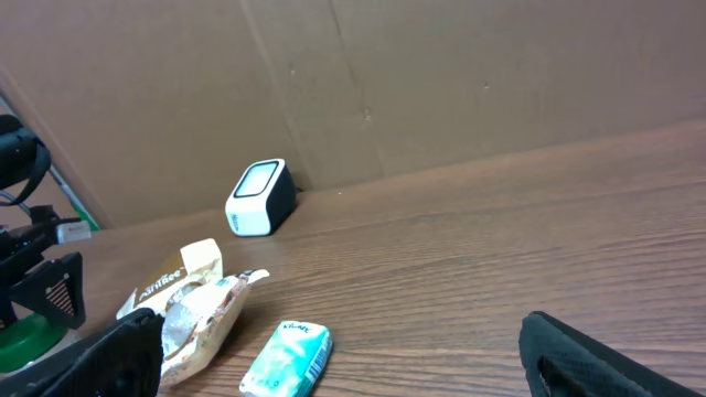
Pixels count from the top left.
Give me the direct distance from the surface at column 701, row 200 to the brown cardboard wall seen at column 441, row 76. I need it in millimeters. 344 mm
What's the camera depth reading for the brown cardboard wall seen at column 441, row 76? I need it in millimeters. 551 mm
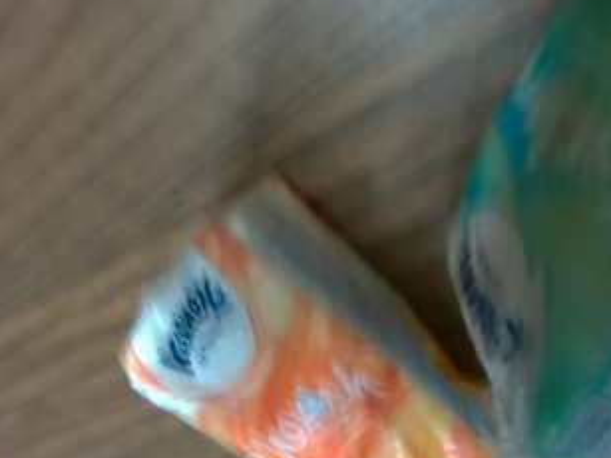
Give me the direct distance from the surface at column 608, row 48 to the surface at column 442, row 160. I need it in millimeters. 39 mm
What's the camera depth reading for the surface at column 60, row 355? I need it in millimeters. 190 mm
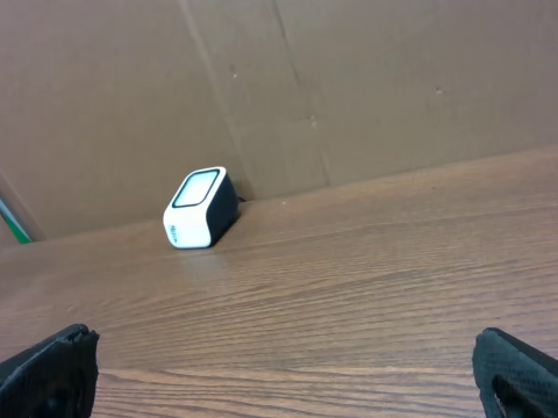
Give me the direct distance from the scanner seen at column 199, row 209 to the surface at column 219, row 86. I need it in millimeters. 211 mm
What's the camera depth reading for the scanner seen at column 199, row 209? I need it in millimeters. 580 mm
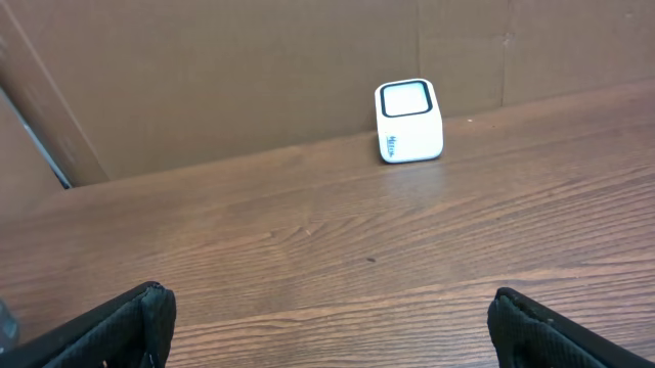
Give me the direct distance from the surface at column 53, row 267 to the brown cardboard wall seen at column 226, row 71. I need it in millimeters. 395 mm
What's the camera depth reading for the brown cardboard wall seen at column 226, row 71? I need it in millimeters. 591 mm
